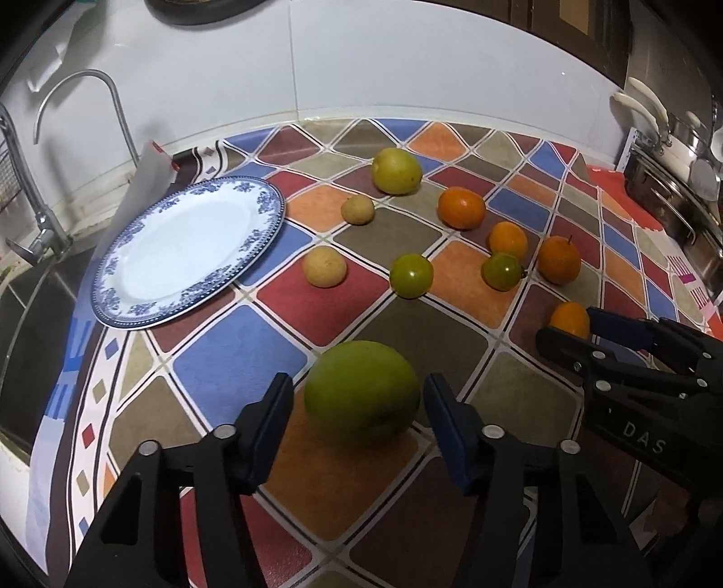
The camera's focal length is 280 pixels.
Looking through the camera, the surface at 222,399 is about 13.9 cm away.
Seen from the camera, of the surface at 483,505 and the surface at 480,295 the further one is the surface at 480,295.
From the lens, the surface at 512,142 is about 34.7 cm away.
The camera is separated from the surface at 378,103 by 33.3 cm.
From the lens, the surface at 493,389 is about 14.2 cm away.
